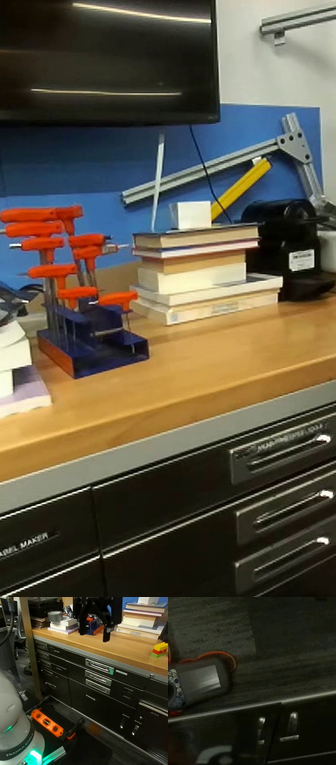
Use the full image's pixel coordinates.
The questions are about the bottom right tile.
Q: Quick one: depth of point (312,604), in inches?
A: I'd estimate 48.8 in.
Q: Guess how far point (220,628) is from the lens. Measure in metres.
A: 1.322 m, roughly.
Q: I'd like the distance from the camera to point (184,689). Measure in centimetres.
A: Estimated at 131.7 cm.
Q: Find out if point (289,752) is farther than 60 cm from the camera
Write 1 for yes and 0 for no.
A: 1
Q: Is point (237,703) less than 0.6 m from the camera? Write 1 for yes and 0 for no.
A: 0
